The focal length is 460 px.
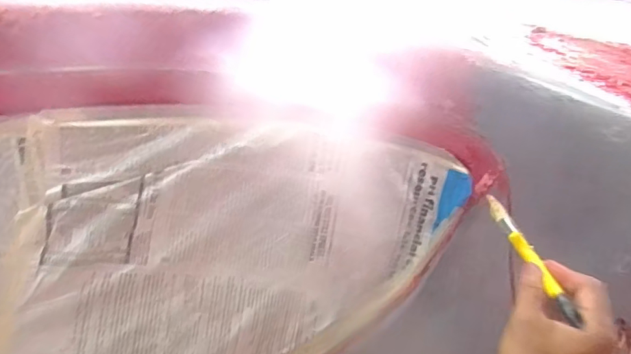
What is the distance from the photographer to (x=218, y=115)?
437mm

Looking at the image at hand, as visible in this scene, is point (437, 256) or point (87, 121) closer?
point (87, 121)

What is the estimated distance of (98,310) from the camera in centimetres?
40.9

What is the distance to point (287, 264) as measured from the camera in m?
0.475

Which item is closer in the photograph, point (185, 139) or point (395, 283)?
point (185, 139)

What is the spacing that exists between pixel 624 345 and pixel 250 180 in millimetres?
618

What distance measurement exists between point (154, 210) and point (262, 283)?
128 mm

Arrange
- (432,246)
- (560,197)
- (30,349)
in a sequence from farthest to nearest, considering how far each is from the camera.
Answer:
(560,197) > (432,246) > (30,349)

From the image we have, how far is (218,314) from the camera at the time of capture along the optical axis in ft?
1.472

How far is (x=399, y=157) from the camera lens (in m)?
0.517

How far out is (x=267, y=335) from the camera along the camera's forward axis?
18.58 inches

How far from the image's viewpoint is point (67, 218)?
0.390 m

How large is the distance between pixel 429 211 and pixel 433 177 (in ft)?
0.129

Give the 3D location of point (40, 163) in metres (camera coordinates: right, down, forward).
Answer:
(-0.226, -0.011, 0.384)

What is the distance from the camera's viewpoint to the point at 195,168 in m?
0.426

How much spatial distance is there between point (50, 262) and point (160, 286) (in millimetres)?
91

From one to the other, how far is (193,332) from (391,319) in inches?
8.68

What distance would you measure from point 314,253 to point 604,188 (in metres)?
0.426

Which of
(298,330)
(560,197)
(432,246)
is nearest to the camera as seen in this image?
(298,330)

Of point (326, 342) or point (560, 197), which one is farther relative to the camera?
point (560, 197)

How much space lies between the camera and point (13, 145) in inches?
14.74

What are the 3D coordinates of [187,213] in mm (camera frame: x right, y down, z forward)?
(-118, 33, 429)

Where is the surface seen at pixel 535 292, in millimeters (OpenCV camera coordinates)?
(193, 101, 409)
